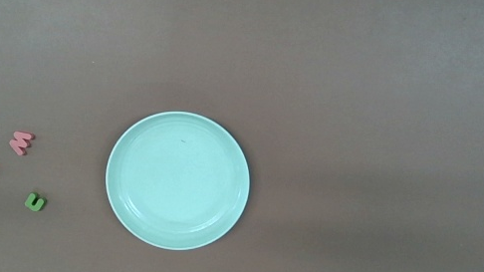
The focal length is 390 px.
Hey, how wide's the green plate?
Answer: 198 mm
Checking: how far is the green plate from my camera right now?
Answer: 551 mm
